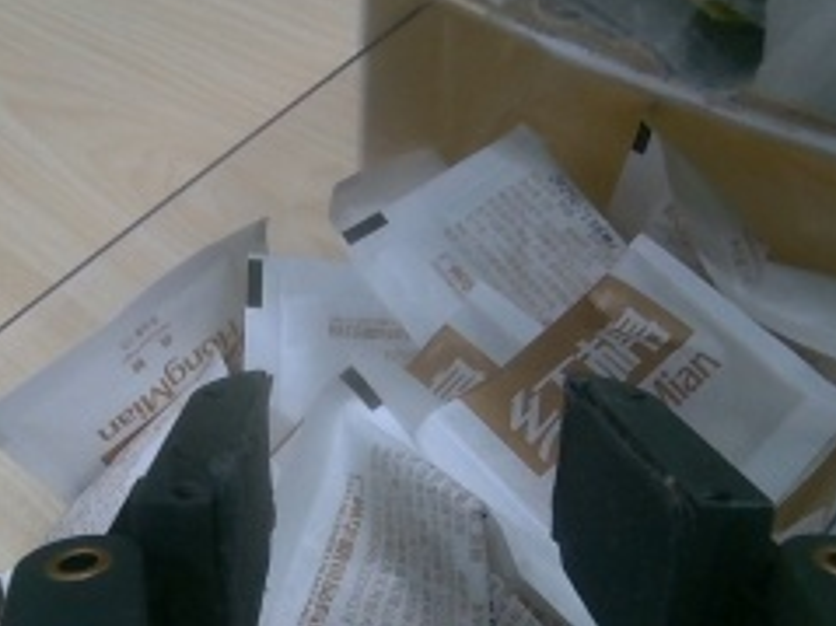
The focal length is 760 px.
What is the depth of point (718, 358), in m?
0.135
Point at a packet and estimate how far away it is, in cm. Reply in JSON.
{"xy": [64, 421], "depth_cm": 14.8}
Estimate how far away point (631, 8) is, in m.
0.104
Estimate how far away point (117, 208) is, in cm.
26.1
